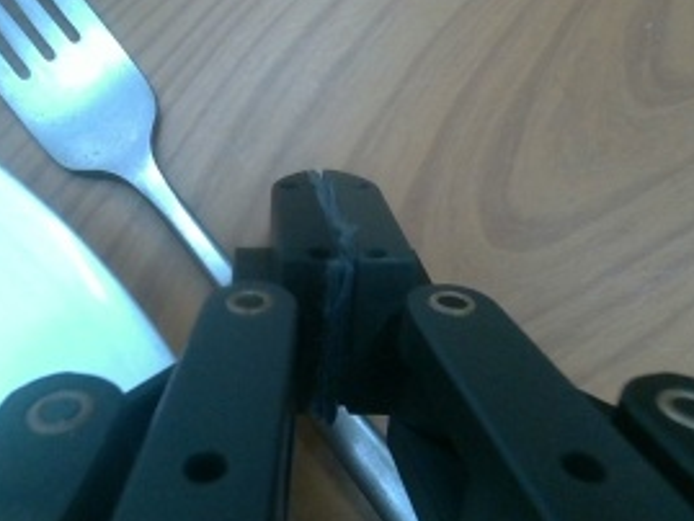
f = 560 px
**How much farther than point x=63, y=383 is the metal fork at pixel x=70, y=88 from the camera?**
3.8 cm

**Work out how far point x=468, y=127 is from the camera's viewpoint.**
12.0 cm

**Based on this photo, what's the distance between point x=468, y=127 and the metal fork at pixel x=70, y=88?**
7.9 cm

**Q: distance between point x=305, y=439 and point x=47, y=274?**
5.6 cm

